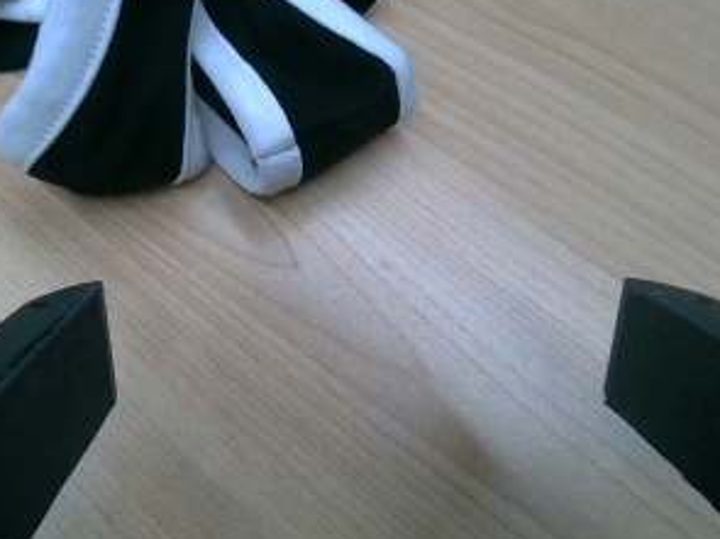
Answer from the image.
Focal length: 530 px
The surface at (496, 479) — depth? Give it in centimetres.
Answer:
approximately 12.0 cm
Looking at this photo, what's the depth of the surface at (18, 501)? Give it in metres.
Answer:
approximately 0.058 m
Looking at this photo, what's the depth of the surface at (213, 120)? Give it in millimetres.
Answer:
approximately 130 mm
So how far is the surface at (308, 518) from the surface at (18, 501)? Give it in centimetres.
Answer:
approximately 6.3 cm
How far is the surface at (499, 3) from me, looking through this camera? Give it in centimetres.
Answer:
approximately 18.6 cm
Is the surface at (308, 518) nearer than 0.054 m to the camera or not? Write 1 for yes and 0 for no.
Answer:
0
